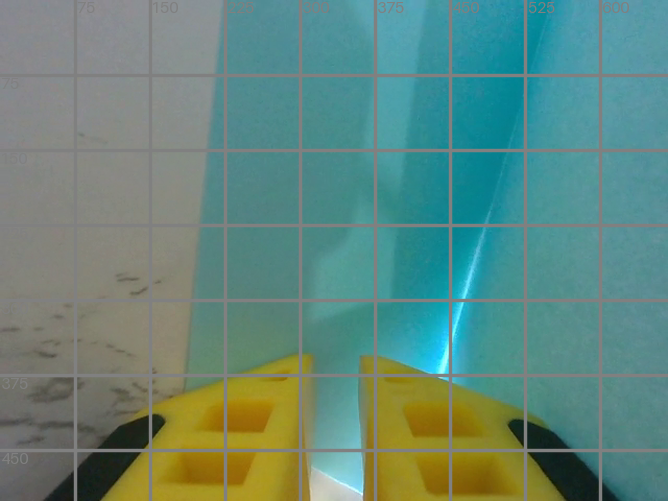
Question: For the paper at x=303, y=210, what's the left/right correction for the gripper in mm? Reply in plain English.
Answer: Something like 6 mm left.

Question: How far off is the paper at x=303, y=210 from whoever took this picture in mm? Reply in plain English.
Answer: About 74 mm.

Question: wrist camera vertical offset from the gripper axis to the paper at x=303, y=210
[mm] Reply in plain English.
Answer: Jog 42 mm up.

